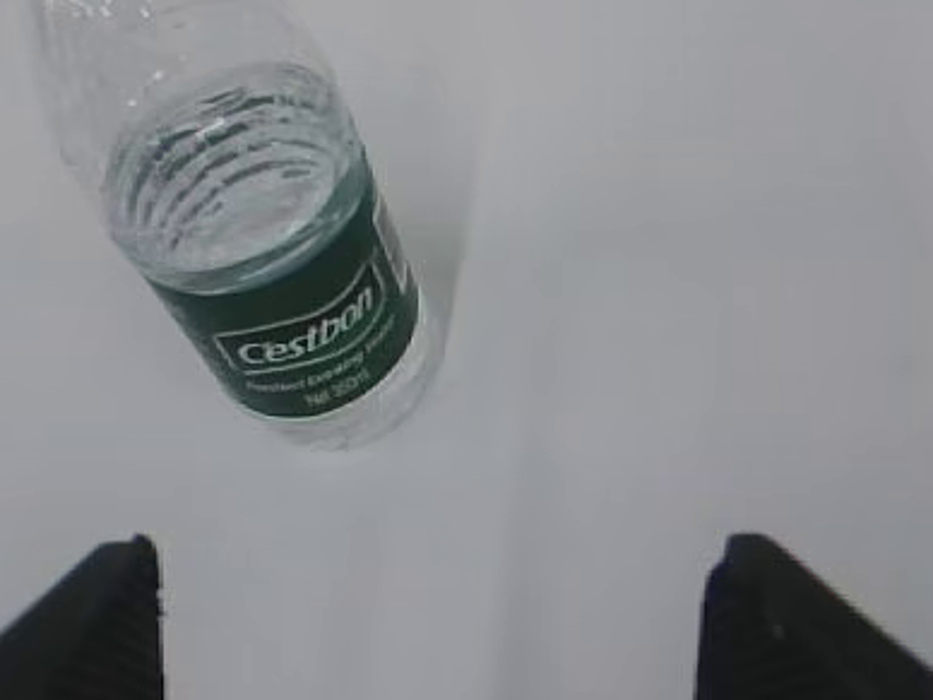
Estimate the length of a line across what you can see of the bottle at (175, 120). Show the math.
Real span ≈ 5.5 cm
Edge pixels: (82, 180), (306, 39)
Apparent span = sqrt((306 - 82)^2 + (180 - 39)^2) = 265 px
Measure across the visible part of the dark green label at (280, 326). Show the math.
Real span ≈ 5.3 cm
Edge pixels: (212, 367), (400, 256)
Apparent span = sqrt((400 - 212)^2 + (367 - 256)^2) = 218 px
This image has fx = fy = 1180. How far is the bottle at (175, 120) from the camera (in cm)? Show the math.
Depth = focal length * real span / apparent span = 1180 * 5.5 / 265 = 24.5 cm
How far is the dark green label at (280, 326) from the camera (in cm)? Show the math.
Depth = focal length * real span / apparent span = 1180 * 5.3 / 218 = 28.7 cm
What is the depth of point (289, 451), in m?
0.324
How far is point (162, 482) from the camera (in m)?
0.329
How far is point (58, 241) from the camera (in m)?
0.391
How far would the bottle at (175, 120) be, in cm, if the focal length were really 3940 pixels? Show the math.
Depth = focal length * real span / apparent span = 3940 * 5.5 / 265 = 81.8 cm
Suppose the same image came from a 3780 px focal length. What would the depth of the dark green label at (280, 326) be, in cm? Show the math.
Depth = focal length * real span / apparent span = 3780 * 5.3 / 218 = 91.9 cm
